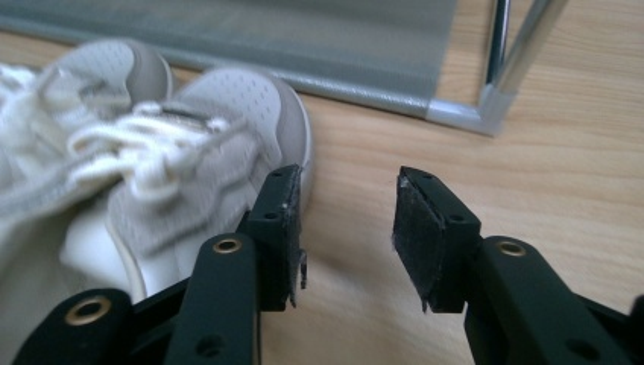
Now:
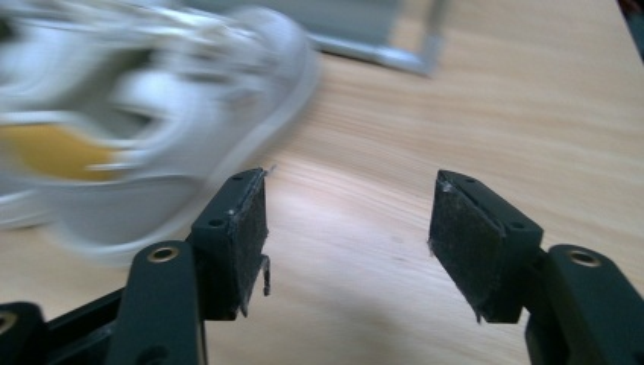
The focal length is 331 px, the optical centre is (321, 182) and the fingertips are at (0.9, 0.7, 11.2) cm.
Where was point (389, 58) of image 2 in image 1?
[440, 114]
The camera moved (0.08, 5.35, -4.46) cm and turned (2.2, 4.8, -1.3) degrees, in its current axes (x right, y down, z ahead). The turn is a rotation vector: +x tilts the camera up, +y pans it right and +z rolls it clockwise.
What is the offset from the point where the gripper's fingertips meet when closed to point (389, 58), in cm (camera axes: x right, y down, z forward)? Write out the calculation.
Same point in image 1: (440, 114)
Lens distortion: small
With the camera's turn undone = (440, 114) rotated by (-2.2, -4.8, 1.3) degrees = (410, 131)
Parallax in y = 131 - 58 = 73 px
Pixels from centre = 131 - 182 = -51 px
Depth = (focal length * move down - pixels from centre * move ahead) / parallax = (331 * 5.35 - (-51) * (-4.46)) / 73 = (1770.85 - 227.46) / 73 = 1543.39 / 73 = 21.1 cm
Right of the camera = (x - centre x) * depth / focal length = (389 - 321) * 21.1 / 331 = 4.3 cm
Down from the camera = (y - centre y) * depth / focal length = (58 - 182) * 21.1 / 331 = -7.9 cm
From the fingertips = (right, down, depth) - fingertips = (4.3, -7.9, 21.1) - (0.9, 0.7, 11.2) = (3.4, -8.6, 9.9) cm
Would closing now pinch that exact spot? no
